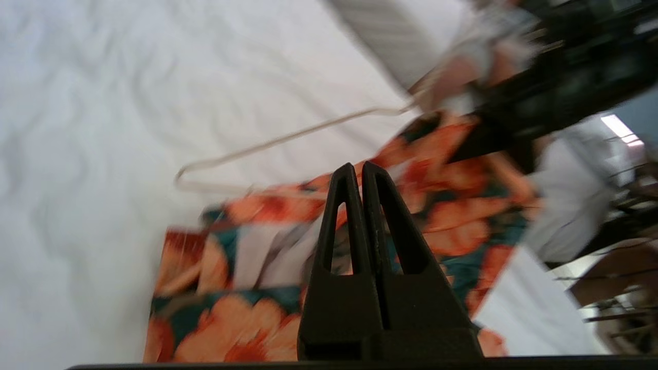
The estimated depth of the point at <111, 37> from the camera is 41.3 cm.
The point at <111, 37> lies at a distance from the point at <80, 341> of about 36.6 cm.
From the camera's viewpoint, the closer of the point at <80, 341> and the point at <372, 26> is the point at <80, 341>.
